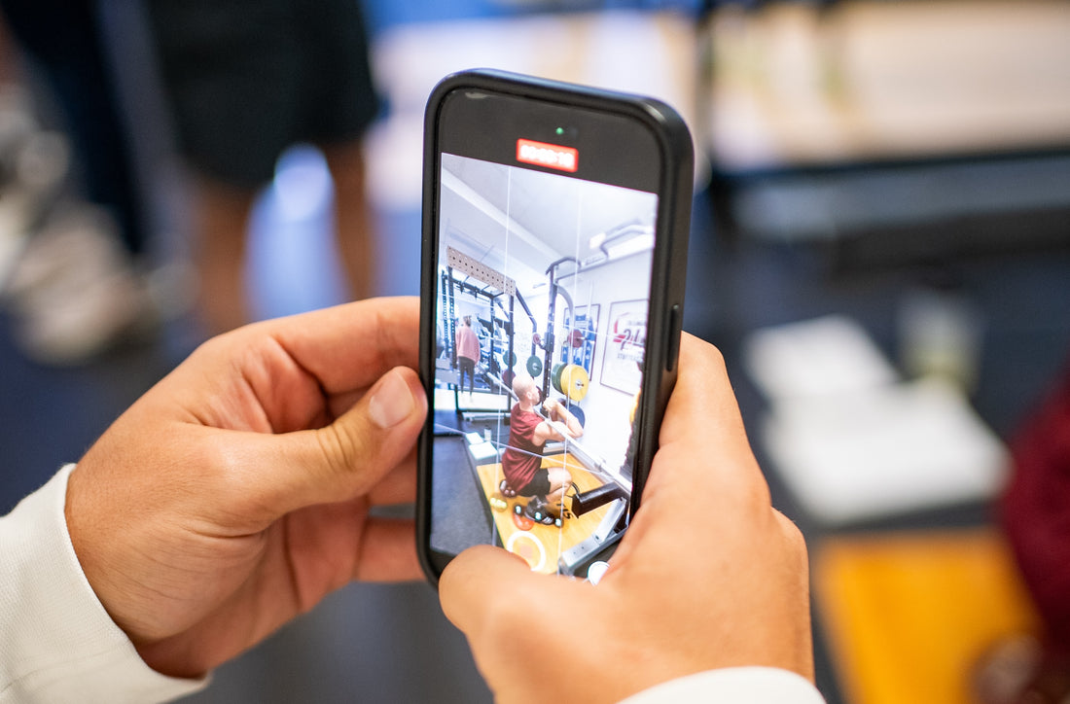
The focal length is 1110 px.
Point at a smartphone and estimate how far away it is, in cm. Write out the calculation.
Location: (545, 313)
Edges: (527, 562), (562, 87)
Apparent size = √((562 - 527)² + (562 - 87)²) = 476 px
True size ≈ 14.6 cm
Distance from the camera = focal length × true size / apparent size = 1110 × 14.6 / 476 = 34.0 cm
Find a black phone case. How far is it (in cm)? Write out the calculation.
Location: (660, 274)
Edges: (434, 582), (605, 89)
Apparent size = √((605 - 434)² + (582 - 89)²) = 522 px
True size ≈ 15.3 cm
Distance from the camera = focal length × true size / apparent size = 1110 × 15.3 / 522 = 32.5 cm
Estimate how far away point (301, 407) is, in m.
0.419
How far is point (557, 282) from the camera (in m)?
0.331
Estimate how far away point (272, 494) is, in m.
0.368
